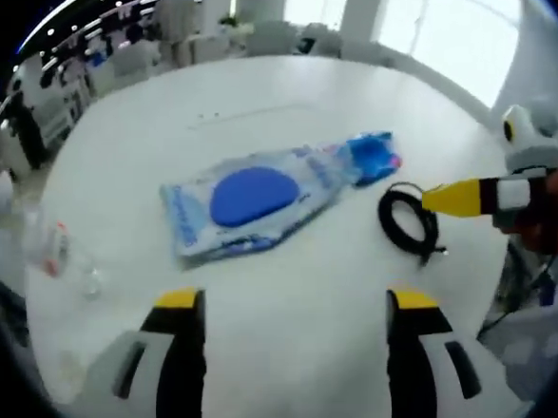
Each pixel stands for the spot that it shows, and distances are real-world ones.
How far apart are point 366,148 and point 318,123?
133 mm

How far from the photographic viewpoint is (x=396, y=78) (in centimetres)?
94.2

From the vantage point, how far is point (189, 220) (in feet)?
0.671

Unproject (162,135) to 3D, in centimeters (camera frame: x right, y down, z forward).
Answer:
(-22.7, -14.0, 32.4)

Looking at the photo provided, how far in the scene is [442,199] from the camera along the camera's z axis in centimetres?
11.4

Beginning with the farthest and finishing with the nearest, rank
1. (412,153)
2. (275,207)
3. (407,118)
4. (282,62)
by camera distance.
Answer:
(282,62) > (407,118) > (412,153) > (275,207)

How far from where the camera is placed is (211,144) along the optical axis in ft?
1.012

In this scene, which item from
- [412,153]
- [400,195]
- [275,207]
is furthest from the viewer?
[412,153]

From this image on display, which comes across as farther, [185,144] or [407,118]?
[407,118]

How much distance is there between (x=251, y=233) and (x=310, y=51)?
89.49 inches

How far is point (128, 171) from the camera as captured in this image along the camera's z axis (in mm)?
263

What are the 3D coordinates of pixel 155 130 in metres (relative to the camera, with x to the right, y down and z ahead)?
(-0.255, -0.158, 0.334)

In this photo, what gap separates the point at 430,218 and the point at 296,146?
238mm

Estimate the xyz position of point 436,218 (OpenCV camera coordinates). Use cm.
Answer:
(22.7, 1.3, 22.7)

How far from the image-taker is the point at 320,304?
17.6cm

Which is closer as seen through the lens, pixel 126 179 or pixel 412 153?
pixel 126 179

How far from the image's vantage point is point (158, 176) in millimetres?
260

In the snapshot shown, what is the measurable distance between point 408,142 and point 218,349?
0.518 metres

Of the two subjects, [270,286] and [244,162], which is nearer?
[270,286]

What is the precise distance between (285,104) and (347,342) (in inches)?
18.12

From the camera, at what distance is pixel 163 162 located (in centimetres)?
27.7

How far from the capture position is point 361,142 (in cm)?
27.4

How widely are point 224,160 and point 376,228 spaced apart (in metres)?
0.218
